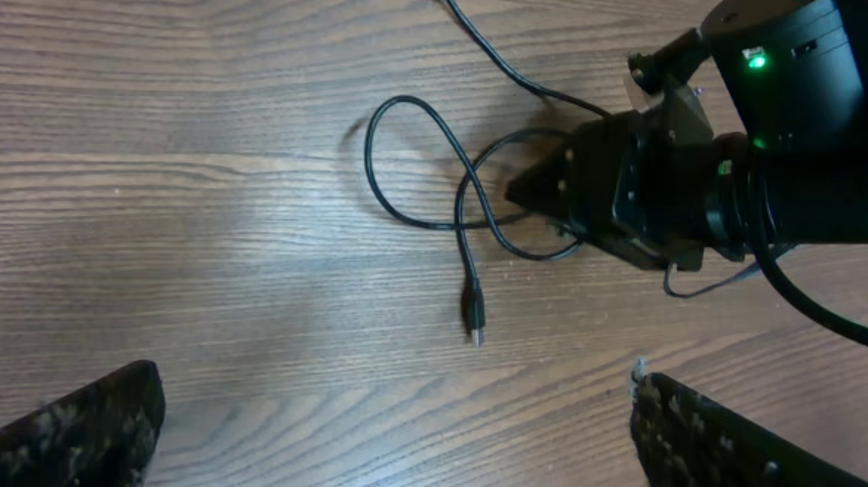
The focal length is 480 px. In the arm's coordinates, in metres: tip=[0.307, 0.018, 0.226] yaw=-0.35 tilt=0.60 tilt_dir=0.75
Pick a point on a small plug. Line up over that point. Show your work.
Small plug: pixel (473, 301)
Going straight down, the gripper lands at: (297, 293)
Gap right in the image ≈ 0.126 m
Gap up in the image ≈ -0.006 m
Image right, in the arm's axes = (cos(yaw), sin(yaw)) = (cos(-0.35), sin(-0.35)) = (0.939, -0.343)
Image up, in the arm's axes = (-sin(yaw), cos(yaw)) = (0.343, 0.939)
Move = gap right × image right + gap up × image up = 0.126 × (0.939, -0.343) + (-0.006) × (0.343, 0.939) = (0.116, -0.049) m
Target = tip + move = (0.307, 0.018) + (0.116, -0.049) = (0.423, -0.031) m
Distance to move = √(0.116² + (-0.049)²) = 0.126 m
Lined up already (within 0.02 m)? 0.126 ≥ 0.02, so no
